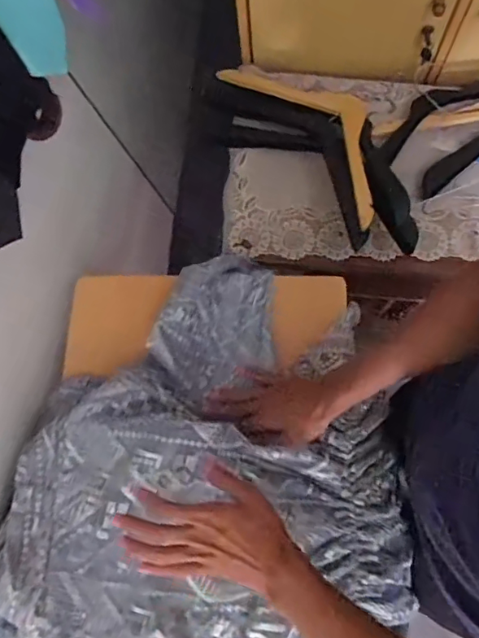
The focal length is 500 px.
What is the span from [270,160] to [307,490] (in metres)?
0.533

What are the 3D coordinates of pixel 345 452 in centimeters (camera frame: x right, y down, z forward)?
(13.4, 15.6, 62.1)

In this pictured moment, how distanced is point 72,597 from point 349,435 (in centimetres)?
35.3

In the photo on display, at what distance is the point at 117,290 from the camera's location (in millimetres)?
724

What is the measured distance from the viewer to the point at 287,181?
853mm

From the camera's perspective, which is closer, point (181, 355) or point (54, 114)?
point (54, 114)

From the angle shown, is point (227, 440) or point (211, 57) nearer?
point (227, 440)

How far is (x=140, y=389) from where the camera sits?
2.204 ft

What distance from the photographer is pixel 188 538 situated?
0.515 metres

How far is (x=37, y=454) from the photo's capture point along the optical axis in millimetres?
656

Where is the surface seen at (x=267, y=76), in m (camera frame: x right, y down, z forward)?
(0.055, -0.434, 0.852)

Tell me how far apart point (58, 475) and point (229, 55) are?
30.11 inches

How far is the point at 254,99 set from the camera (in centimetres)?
84.9

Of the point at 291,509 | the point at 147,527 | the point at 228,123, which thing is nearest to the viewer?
the point at 147,527

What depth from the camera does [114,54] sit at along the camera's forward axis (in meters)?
0.902

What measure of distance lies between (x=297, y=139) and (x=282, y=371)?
403mm

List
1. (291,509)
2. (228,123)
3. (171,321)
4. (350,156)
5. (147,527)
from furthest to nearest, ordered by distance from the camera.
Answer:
(228,123), (350,156), (171,321), (291,509), (147,527)

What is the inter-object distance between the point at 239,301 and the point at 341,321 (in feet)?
0.485

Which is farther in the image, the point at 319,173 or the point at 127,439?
the point at 319,173

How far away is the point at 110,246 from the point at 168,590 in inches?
24.82

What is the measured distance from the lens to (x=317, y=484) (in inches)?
23.90

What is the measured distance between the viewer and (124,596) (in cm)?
60.3

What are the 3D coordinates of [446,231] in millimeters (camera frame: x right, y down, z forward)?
(355, -153, 811)
